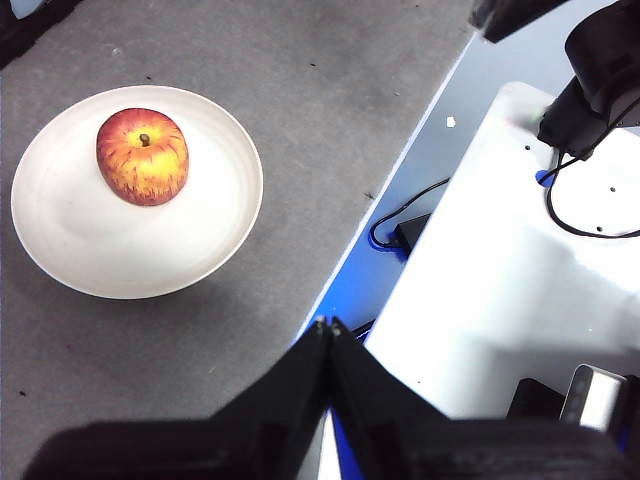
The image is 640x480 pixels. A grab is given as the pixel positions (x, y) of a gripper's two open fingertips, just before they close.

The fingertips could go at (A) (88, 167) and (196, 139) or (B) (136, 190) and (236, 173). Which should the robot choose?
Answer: A

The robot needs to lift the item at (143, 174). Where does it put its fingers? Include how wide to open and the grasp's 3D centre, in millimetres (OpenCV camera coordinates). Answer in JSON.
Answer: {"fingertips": [[92, 181], [197, 140]], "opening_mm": 90, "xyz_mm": [-152, -68, 384]}

